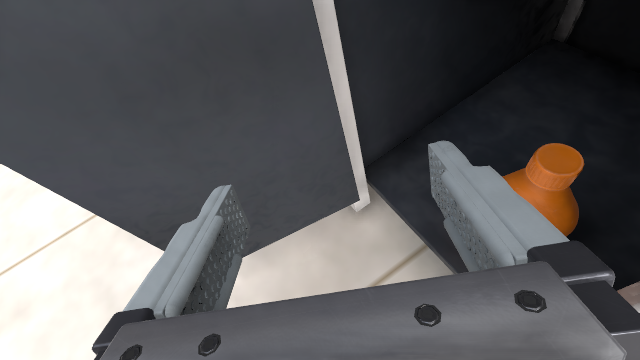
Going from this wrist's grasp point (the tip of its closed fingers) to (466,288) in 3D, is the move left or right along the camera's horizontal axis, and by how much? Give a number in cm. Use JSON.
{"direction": "right", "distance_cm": 2.2}

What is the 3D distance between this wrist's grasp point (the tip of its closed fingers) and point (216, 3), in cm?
20.6

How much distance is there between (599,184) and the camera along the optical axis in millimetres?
506

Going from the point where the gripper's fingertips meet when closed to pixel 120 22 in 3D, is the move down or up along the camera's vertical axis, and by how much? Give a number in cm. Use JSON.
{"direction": "up", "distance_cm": 12.8}

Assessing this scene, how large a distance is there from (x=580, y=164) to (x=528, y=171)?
39 mm

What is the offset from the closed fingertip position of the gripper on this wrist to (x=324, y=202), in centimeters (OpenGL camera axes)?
(0.2, -3.6, -40.5)

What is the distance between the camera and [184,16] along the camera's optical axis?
255 mm

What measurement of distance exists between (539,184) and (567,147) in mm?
41

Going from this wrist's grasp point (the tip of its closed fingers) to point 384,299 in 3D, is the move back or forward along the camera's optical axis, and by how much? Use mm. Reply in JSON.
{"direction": "back", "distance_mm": 92}

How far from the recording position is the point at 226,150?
0.379 metres

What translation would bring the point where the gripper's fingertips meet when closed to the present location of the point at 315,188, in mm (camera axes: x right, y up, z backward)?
(-14, -10, -361)

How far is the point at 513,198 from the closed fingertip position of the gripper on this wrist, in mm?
80

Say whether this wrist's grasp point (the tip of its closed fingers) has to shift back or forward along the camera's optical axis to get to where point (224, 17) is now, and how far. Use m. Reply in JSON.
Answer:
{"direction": "forward", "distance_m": 0.114}

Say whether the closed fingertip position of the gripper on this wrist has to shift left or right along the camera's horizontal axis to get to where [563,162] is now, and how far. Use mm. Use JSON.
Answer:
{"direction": "right", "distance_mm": 214}

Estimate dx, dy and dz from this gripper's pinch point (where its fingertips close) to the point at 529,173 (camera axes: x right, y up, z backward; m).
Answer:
(0.197, 0.011, -0.145)

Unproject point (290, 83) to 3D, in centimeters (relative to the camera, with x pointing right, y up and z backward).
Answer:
(-3.3, 10.8, -34.3)

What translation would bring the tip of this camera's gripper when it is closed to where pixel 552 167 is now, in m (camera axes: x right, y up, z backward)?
(0.204, 0.016, -0.125)

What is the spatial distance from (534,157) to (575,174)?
0.111 feet

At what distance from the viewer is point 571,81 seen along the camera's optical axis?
626 millimetres

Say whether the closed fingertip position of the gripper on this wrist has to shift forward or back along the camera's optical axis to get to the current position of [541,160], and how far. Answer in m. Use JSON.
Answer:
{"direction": "forward", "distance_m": 0.130}
